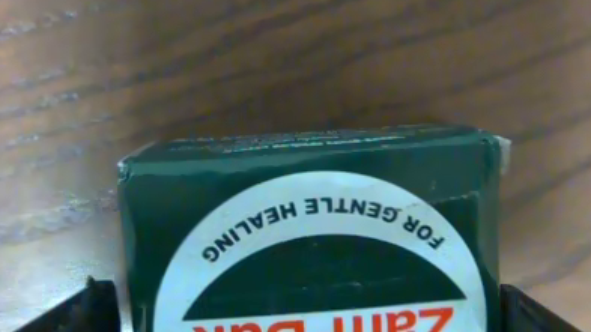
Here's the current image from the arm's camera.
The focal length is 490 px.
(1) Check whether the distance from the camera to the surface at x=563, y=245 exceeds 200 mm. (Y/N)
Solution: N
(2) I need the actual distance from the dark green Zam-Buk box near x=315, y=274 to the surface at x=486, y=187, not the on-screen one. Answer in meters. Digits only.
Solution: 0.031
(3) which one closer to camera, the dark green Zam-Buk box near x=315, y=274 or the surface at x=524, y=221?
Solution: dark green Zam-Buk box near x=315, y=274
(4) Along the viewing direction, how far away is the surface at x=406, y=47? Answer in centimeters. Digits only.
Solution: 9.9
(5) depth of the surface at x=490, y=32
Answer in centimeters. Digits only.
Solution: 9.9
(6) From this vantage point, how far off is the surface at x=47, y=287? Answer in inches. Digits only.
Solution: 4.2
